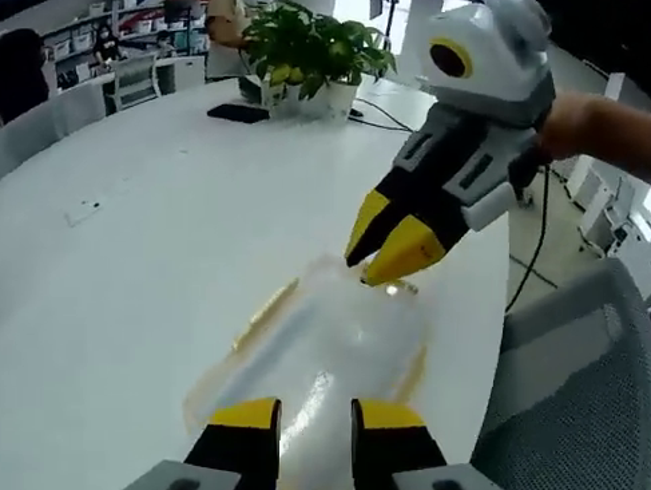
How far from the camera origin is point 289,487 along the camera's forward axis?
0.147 m

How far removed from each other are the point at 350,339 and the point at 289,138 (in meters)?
0.466

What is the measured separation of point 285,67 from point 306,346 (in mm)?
610

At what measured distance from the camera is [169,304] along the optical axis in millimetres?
246

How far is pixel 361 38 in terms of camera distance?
0.550 metres

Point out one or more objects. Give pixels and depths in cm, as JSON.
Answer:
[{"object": "white bench", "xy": [95, 299], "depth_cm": 22.9}]

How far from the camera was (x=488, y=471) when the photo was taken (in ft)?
0.578

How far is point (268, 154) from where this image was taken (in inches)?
19.92

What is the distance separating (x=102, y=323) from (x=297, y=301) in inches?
8.22

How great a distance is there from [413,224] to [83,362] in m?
0.303

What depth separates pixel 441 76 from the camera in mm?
138

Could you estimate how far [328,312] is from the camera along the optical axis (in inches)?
10.74

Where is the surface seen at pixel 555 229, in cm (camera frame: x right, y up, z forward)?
(255.2, 23.5, 236.9)

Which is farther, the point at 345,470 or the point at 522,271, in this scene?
the point at 522,271

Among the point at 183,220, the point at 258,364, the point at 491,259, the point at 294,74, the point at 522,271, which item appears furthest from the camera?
the point at 522,271

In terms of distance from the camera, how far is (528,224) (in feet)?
7.570

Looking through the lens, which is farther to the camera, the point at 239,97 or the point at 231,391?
the point at 239,97

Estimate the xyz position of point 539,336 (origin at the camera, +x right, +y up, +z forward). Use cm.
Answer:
(25.2, -10.0, 24.8)
